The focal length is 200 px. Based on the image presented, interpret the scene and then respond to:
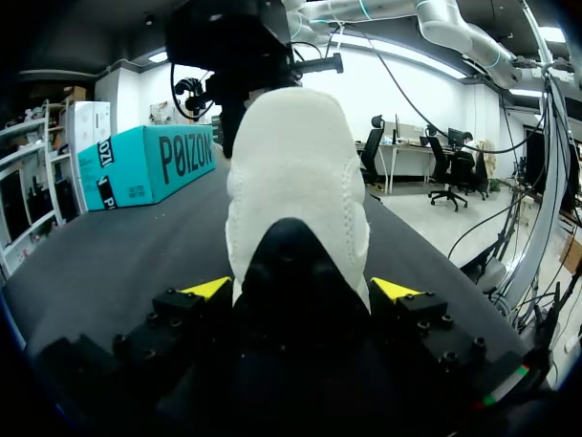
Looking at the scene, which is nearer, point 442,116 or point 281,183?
point 281,183

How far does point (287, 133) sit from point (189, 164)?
0.503 metres

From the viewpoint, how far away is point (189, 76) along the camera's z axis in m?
2.488

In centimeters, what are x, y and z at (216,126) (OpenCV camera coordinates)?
(-109.7, -132.3, 257.8)

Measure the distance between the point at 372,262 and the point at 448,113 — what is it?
4.627m

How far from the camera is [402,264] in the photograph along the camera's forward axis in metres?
0.155

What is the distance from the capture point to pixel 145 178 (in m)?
0.308

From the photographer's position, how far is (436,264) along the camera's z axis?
14.7 centimetres

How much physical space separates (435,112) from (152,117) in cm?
536.4

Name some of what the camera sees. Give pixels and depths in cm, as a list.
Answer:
- shoe [295, 178]: 7.2 cm

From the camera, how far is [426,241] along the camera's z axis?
18.6 centimetres

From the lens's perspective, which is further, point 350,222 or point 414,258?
point 414,258

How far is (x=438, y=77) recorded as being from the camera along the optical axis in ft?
7.971

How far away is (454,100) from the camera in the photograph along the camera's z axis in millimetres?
2620

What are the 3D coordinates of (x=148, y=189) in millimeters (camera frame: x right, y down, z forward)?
(-277, -53, 317)

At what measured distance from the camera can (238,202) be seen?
0.266 ft

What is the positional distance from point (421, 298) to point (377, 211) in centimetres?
21.6

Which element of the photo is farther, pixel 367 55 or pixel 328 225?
pixel 367 55
